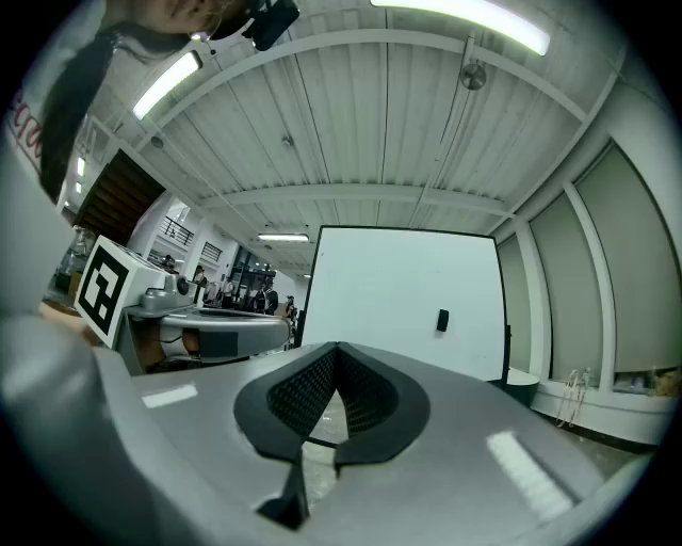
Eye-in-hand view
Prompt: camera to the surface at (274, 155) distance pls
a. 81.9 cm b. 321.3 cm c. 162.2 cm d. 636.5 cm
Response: c. 162.2 cm

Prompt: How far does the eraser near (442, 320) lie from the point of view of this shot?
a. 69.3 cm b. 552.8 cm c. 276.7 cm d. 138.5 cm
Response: a. 69.3 cm

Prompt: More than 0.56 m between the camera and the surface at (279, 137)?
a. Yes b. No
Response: a. Yes

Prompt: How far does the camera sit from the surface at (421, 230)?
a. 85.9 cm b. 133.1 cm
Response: a. 85.9 cm

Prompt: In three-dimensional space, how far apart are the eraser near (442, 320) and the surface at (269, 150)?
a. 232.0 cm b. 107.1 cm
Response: a. 232.0 cm

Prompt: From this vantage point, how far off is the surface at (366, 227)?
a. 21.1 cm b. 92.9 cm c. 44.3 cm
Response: b. 92.9 cm

